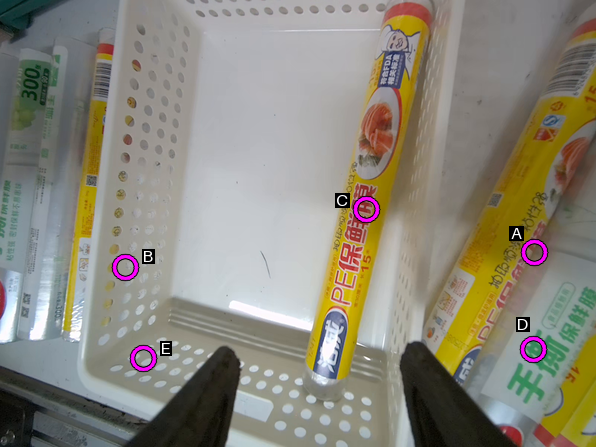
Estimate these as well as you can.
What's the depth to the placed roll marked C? 19.4 cm
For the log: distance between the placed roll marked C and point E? 23.1 cm
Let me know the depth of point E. 23.4 cm
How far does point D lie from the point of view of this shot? 16.0 cm
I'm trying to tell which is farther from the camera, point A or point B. point B
